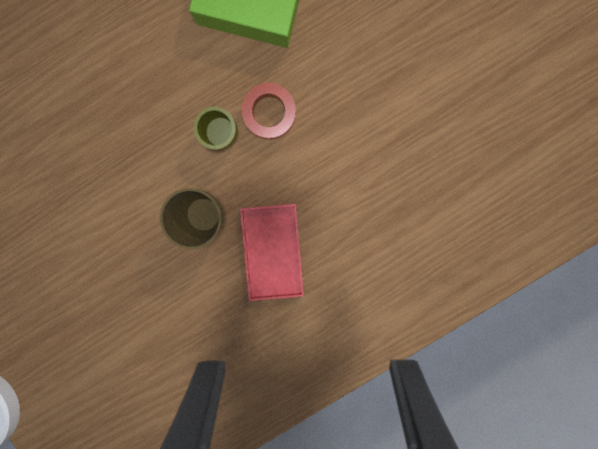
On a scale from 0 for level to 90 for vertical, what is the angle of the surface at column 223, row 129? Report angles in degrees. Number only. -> 0
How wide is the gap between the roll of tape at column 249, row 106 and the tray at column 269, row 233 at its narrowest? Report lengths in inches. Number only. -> 2.6
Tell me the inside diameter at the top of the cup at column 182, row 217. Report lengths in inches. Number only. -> 2.0
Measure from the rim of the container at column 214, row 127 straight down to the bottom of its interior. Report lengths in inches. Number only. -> 1.3
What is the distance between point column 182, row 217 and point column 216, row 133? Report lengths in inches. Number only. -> 3.6
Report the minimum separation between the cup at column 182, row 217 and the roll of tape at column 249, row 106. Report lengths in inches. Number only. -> 2.8
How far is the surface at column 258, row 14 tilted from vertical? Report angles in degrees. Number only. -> 90
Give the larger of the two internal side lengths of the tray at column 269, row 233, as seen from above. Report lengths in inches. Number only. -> 3.6
